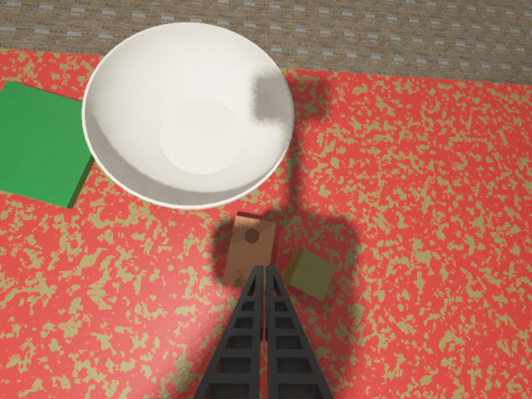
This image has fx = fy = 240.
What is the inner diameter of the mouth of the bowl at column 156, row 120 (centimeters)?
17.2 centimetres
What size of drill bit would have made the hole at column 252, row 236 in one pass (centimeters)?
1.4 centimetres
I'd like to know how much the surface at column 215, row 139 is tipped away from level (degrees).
0 deg
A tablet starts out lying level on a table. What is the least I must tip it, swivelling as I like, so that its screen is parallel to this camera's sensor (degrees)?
14 deg
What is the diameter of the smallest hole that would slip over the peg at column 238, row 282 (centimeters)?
0.5 centimetres
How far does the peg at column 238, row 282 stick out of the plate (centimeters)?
6.9 centimetres
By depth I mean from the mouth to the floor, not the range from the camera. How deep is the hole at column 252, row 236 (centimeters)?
0.8 centimetres
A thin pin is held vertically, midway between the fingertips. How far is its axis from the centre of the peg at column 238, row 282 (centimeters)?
1.8 centimetres
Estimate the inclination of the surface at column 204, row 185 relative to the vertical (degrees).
59 deg
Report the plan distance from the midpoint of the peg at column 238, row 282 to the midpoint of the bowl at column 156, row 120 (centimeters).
14.7 centimetres
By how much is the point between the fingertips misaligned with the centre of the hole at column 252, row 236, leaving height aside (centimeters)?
2.6 centimetres
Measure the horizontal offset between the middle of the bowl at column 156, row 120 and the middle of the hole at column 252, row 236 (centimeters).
12.0 centimetres
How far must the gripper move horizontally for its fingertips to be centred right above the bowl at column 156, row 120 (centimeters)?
14.4 centimetres
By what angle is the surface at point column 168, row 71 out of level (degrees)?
43 deg
